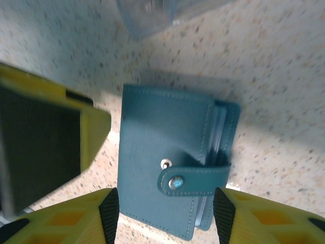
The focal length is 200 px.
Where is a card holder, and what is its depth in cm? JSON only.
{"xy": [162, 147], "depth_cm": 13.9}
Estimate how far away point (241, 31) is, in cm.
12.5
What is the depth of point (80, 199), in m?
0.078
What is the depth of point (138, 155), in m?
0.150
